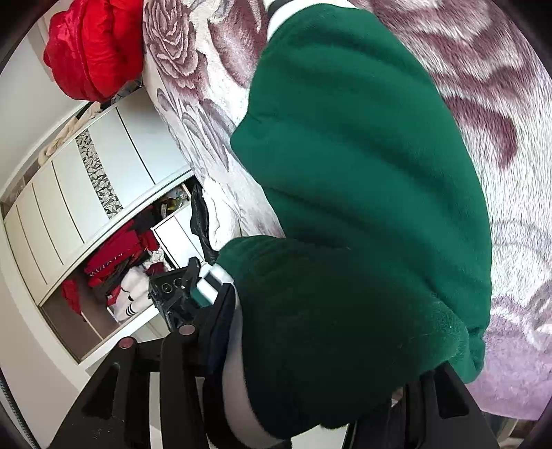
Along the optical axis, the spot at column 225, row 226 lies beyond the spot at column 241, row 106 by 0.48 metres.
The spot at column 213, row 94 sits 0.39 metres from the camera.
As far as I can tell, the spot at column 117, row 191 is 1.27 metres from the camera.
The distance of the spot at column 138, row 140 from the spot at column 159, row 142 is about 0.20 metres.
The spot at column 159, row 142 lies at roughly 1.41 metres from the camera.
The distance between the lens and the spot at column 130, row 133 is 1.31 metres.
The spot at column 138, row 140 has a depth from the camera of 1.34 metres.
